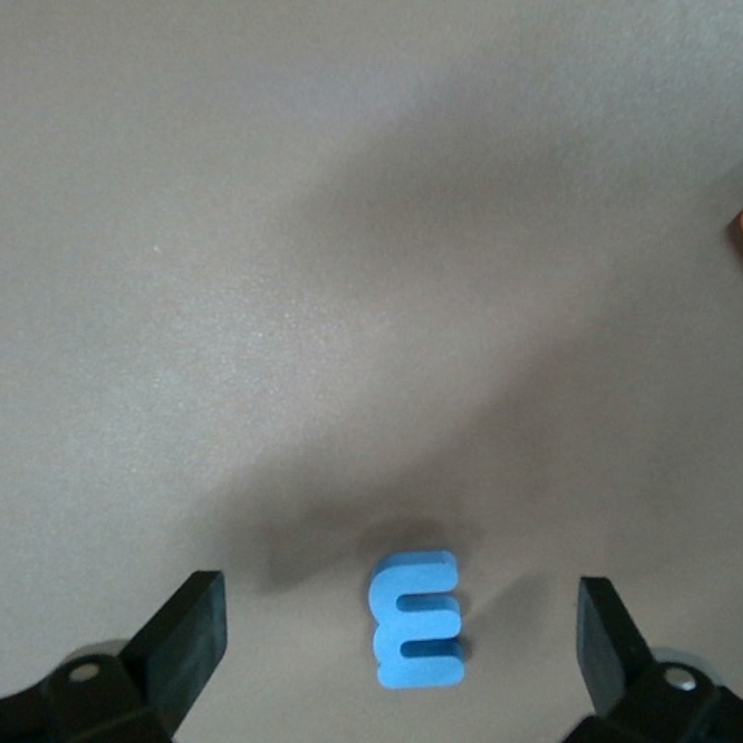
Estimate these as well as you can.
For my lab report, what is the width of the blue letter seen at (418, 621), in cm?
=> approx. 2.3 cm
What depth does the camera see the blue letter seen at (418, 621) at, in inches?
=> approx. 6.4 in
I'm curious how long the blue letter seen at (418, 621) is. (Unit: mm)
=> approx. 37 mm
